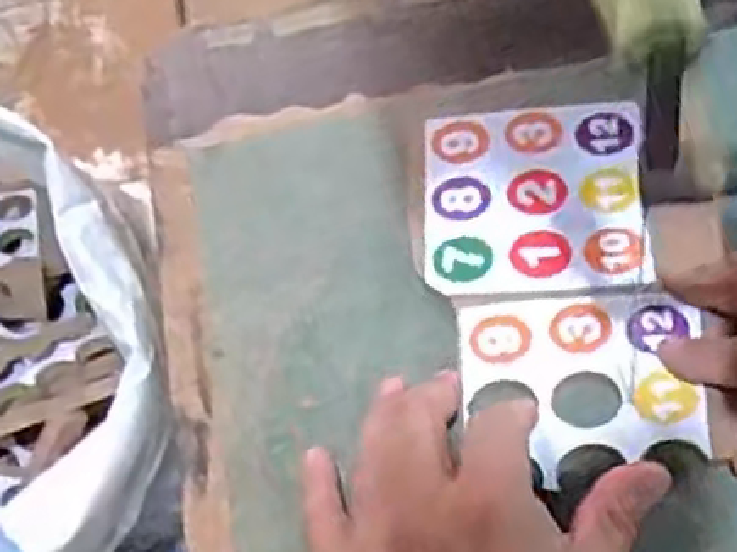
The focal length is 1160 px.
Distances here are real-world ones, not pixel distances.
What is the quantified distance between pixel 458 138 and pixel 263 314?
118mm

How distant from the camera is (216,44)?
23.72 inches

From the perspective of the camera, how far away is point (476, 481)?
399mm

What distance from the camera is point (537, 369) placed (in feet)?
1.54

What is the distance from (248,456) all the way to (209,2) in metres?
0.47

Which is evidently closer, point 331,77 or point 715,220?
point 715,220

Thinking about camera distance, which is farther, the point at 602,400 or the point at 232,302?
the point at 232,302

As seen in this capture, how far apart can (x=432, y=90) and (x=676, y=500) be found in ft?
0.76

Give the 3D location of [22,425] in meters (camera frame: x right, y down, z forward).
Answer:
(-0.245, 0.109, 0.879)

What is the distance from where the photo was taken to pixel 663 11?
0.828 feet

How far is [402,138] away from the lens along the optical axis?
0.54 m

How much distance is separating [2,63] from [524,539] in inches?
49.57

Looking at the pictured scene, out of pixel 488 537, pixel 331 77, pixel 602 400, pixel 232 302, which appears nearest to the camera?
pixel 488 537

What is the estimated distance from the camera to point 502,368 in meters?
0.47

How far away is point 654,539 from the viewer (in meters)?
0.44

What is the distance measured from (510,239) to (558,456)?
101mm

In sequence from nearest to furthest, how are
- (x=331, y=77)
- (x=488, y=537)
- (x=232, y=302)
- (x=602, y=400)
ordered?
(x=488, y=537)
(x=602, y=400)
(x=232, y=302)
(x=331, y=77)

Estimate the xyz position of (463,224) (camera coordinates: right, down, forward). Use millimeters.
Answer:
(42, -23, 509)

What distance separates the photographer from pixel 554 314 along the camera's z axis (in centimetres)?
48.0

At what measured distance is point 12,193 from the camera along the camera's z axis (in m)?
0.94

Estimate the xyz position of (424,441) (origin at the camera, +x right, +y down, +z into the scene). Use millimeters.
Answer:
(21, 60, 422)

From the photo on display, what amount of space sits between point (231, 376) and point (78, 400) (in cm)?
40.2
